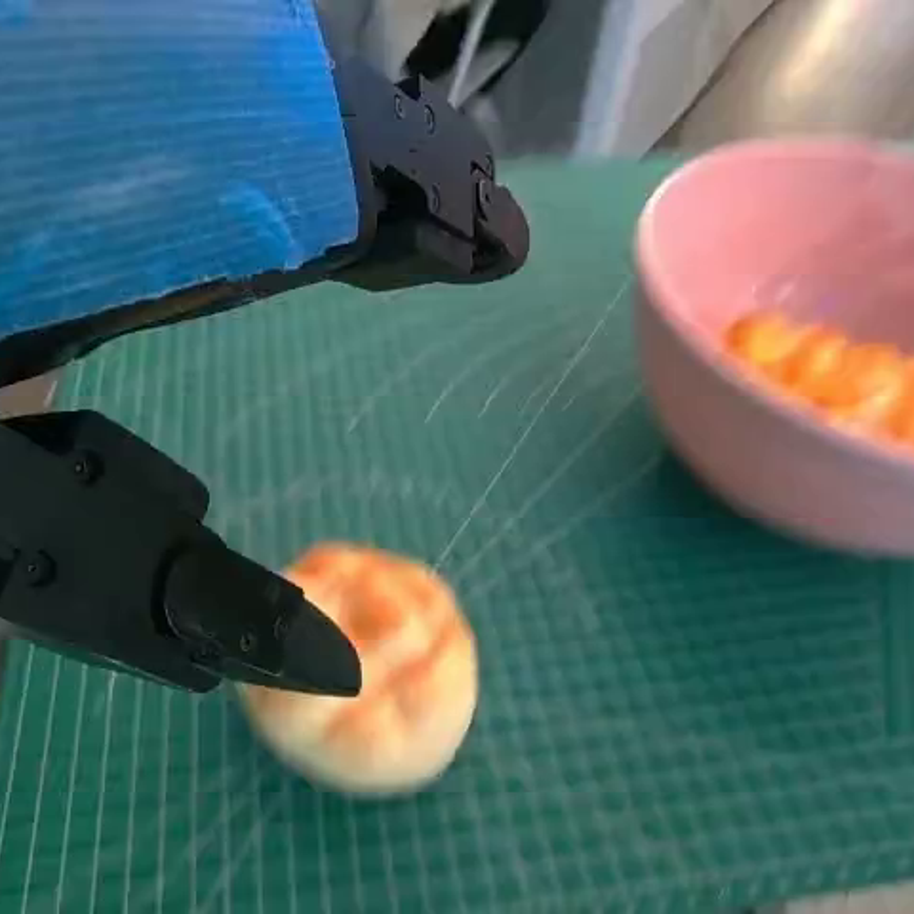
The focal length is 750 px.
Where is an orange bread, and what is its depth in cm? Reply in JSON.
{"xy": [385, 741], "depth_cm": 19.9}
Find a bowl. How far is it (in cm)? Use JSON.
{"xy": [855, 237], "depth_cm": 31.9}
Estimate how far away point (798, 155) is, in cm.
31.1
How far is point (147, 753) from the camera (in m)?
0.241
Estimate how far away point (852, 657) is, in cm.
27.2
